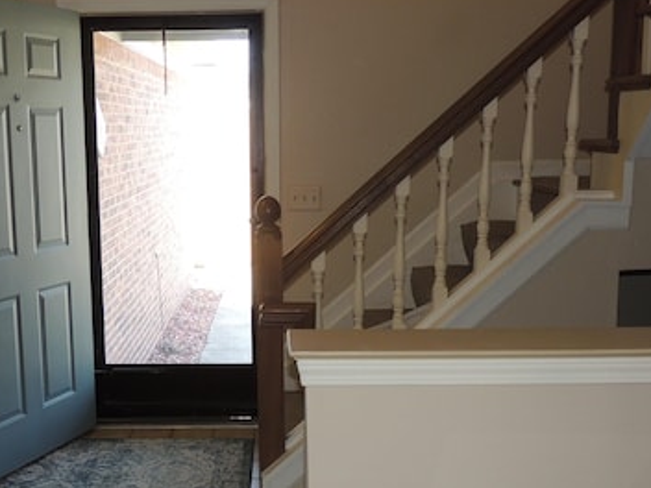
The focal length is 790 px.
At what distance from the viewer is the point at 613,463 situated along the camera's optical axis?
5.65 feet

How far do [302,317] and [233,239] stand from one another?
5.92 ft

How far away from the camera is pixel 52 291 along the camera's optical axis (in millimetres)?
3472

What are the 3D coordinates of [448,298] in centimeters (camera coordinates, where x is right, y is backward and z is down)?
(42, -275, 19)

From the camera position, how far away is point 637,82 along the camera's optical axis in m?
2.64

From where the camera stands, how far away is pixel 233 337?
415 centimetres

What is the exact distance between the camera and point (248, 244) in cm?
407

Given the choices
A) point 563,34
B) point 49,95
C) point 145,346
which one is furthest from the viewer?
point 145,346

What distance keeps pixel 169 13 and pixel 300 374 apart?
250 cm

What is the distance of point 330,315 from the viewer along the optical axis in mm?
3694

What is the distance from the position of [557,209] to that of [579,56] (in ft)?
1.70

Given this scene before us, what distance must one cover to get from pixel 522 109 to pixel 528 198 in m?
1.08

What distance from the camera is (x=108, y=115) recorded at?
3.88 meters

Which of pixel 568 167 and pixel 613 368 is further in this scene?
pixel 568 167

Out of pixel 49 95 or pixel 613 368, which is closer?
pixel 613 368

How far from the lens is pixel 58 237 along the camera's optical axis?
3.49 m

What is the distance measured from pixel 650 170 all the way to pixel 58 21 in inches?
96.2

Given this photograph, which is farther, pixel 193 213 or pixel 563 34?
pixel 193 213

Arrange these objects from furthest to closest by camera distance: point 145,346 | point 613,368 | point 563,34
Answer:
point 145,346, point 563,34, point 613,368

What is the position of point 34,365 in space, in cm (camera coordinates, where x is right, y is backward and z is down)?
(-128, -336, 53)

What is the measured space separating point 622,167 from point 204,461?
2.07 m

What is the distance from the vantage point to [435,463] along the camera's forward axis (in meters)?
1.70

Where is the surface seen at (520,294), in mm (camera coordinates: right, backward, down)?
(657, -2761, 174)
